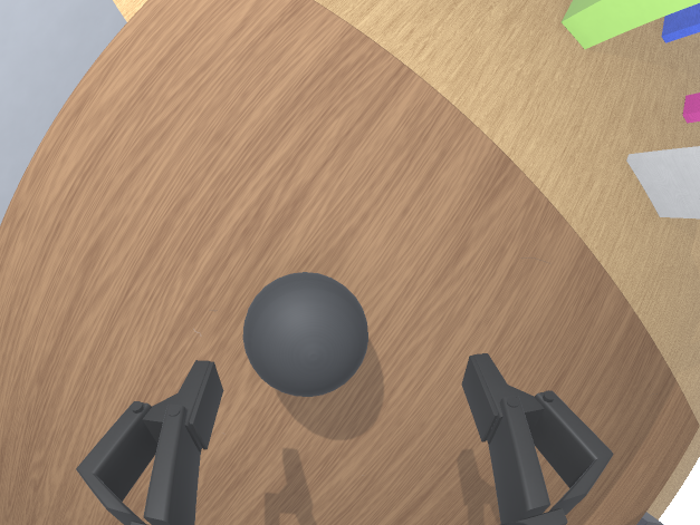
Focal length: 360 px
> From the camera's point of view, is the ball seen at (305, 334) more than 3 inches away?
yes
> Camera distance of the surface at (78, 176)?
7.0 inches
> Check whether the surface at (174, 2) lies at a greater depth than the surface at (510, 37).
no
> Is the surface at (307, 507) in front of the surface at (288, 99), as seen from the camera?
no
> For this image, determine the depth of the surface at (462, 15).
39.3 inches
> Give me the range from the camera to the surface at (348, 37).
8.1 inches
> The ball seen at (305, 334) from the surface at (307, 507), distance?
7.2 inches
